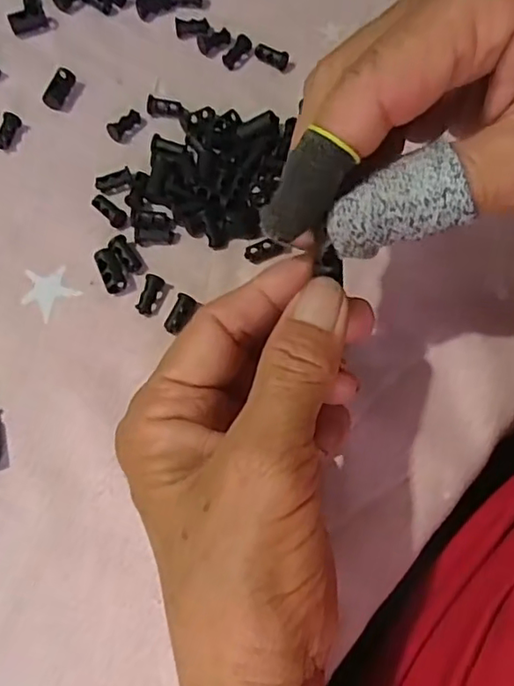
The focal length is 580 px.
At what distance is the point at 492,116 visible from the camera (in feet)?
0.555

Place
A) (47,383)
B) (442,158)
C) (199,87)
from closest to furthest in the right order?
(442,158), (47,383), (199,87)

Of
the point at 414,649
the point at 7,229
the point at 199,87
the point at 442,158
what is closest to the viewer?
the point at 442,158

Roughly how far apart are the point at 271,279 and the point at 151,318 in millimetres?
78

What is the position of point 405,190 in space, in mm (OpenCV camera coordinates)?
(42, -43, 167)

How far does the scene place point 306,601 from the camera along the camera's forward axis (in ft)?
0.496

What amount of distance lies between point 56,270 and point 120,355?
49 millimetres

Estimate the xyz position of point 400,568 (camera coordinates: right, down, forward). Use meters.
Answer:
(0.054, 0.084, 0.213)

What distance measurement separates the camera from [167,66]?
29.6 cm

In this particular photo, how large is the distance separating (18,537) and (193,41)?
0.809 ft

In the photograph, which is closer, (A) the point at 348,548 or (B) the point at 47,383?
(A) the point at 348,548

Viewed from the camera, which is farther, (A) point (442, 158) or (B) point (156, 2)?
(B) point (156, 2)

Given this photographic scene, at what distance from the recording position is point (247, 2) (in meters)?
0.312

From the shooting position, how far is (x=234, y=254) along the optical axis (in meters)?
0.259

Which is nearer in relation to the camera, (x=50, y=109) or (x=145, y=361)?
(x=145, y=361)

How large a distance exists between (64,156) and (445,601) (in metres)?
0.253

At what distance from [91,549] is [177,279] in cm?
11.6

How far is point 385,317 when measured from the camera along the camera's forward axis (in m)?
0.246

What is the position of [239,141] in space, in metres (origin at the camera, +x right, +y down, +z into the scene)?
(-0.008, -0.092, 0.275)

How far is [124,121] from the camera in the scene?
11.00 inches

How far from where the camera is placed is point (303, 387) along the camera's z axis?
0.163m

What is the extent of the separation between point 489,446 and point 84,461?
6.30 inches

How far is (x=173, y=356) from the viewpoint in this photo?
184 mm
